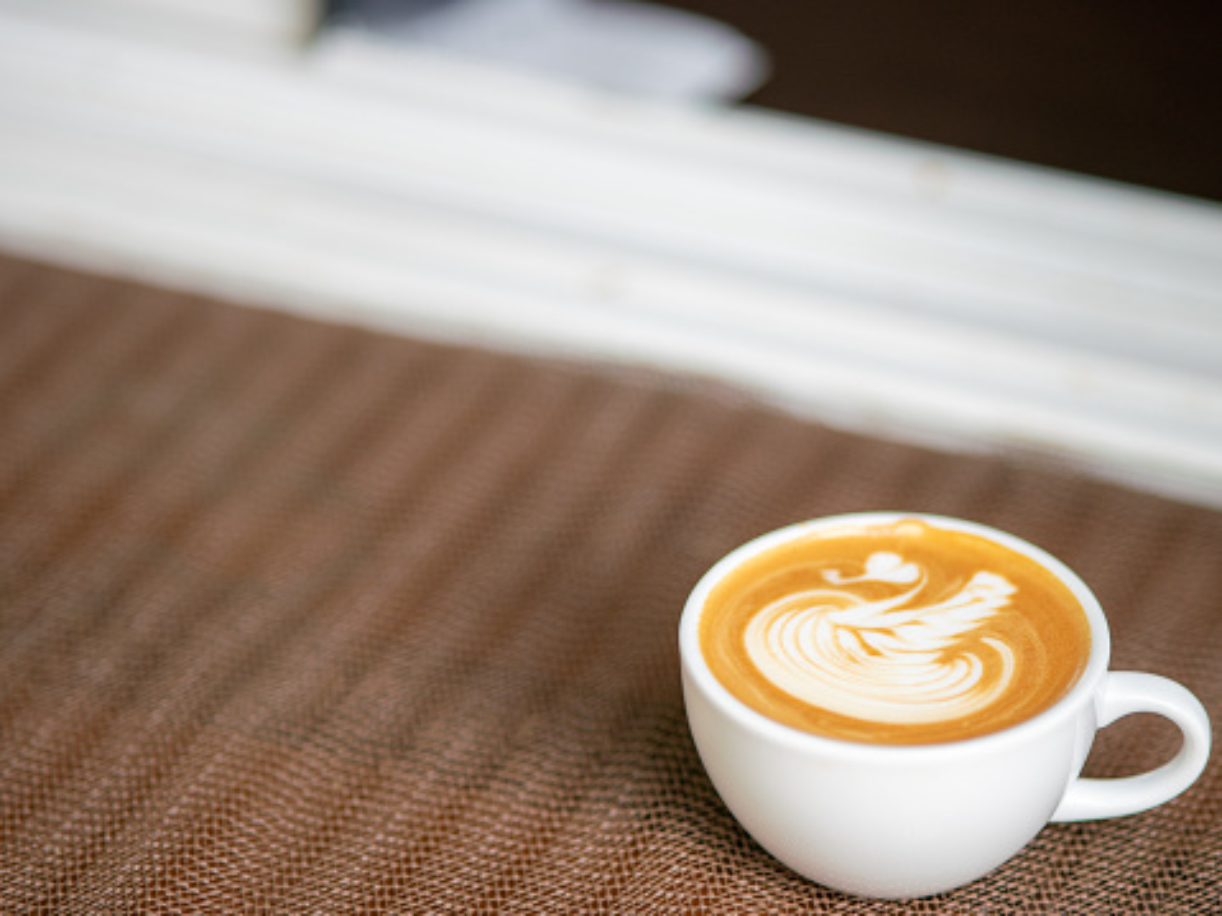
From the look of it, the white coffee cup is 48.4 cm from the camera.
Of the cup rim and the spot at pixel [11, 692], the one with the larger depth is the spot at pixel [11, 692].
The straight-line distance between the coffee at [894, 631] and the white coffee cup at [924, 784] is 6.0 cm.
The vector from the cup rim at [889, 751] to the coffee cup handle at [1159, 779] has a length of 8.6 cm.
The depth of the coffee is 53.6 cm.
The z-distance from the camera to the coffee cup handle is 52.9 cm.
From the look of it, the spot at pixel [457, 771] is 57.8 cm from the camera.
